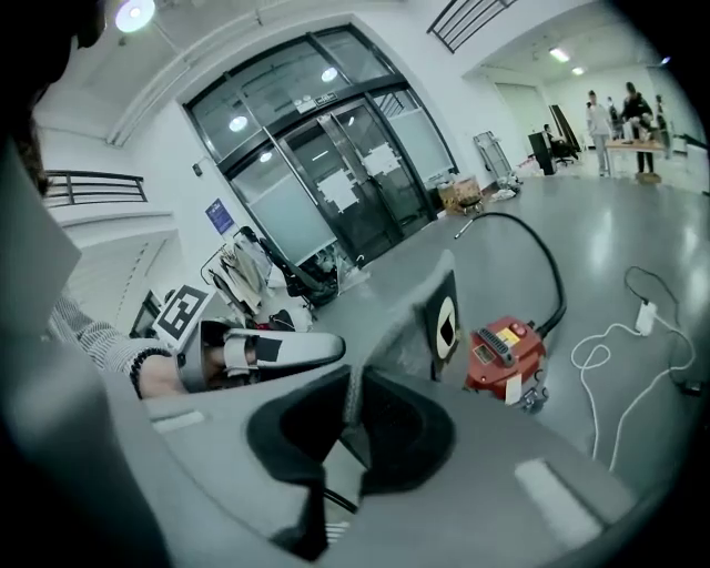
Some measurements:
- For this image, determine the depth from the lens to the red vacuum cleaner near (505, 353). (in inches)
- 12.6 inches.
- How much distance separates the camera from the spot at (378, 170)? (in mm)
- Looks like 2360 millimeters.
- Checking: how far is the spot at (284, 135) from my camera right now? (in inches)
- Roughly 75.5 inches.
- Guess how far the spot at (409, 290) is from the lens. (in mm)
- 1598 millimeters.
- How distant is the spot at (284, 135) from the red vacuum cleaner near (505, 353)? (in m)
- It comes to 3.236 meters.
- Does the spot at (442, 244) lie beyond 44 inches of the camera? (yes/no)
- Yes.
